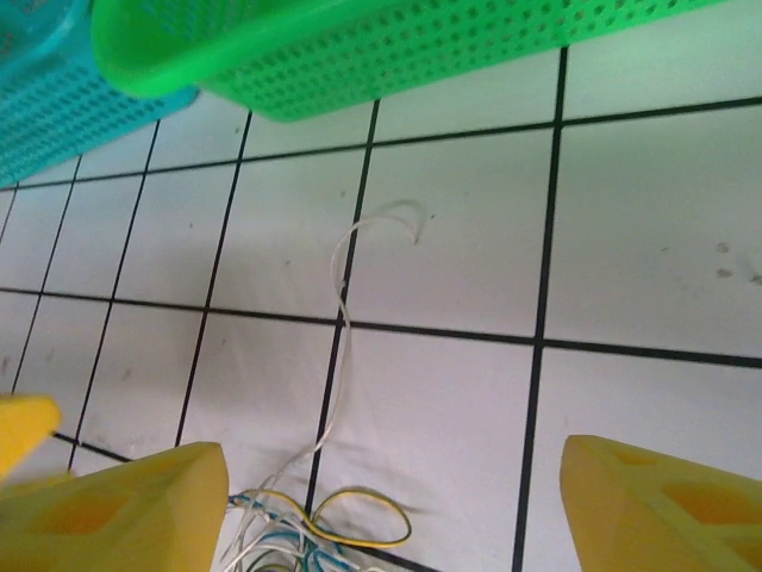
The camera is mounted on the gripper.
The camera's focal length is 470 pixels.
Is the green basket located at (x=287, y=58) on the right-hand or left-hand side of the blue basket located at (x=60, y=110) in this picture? right
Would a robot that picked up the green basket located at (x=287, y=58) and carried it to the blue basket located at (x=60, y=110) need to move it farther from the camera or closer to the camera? farther
